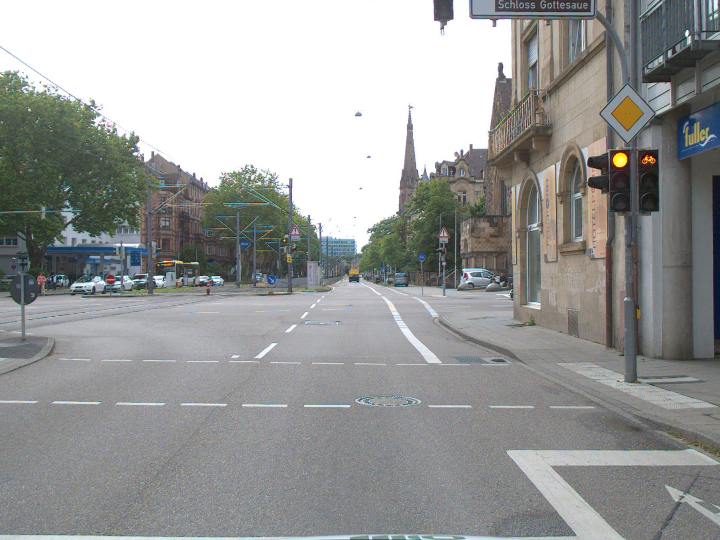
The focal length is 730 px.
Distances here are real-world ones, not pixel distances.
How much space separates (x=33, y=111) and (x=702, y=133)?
64881 millimetres

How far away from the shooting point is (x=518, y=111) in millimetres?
19213

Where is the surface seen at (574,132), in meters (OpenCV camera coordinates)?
(4.71, -2.89, 15.88)

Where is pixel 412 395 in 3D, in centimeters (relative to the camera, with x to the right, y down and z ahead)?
(64, 146, 886)

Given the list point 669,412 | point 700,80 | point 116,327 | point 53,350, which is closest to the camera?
point 669,412

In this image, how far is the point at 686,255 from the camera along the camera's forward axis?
474 inches

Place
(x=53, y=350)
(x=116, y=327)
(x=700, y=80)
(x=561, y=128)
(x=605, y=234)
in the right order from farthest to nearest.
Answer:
1. (x=116, y=327)
2. (x=561, y=128)
3. (x=605, y=234)
4. (x=53, y=350)
5. (x=700, y=80)

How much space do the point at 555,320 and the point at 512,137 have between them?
5217mm

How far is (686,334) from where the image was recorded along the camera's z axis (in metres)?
12.0

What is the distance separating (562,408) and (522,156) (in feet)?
41.8

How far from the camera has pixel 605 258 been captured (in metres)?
13.8

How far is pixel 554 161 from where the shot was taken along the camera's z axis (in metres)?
17.5

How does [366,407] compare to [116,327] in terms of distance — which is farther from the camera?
[116,327]

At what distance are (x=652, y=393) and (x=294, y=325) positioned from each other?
44.6 ft

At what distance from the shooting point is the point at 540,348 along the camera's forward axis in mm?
13589

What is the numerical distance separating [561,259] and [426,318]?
8540 millimetres

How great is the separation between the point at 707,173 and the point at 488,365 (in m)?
4.87

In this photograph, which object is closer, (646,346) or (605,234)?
(646,346)

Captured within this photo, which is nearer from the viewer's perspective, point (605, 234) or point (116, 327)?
point (605, 234)

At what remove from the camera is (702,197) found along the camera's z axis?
12.2 metres

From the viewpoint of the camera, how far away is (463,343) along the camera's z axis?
16.4 m

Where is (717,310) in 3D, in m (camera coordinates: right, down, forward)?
(6.08, 0.66, 12.27)

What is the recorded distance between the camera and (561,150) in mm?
16825
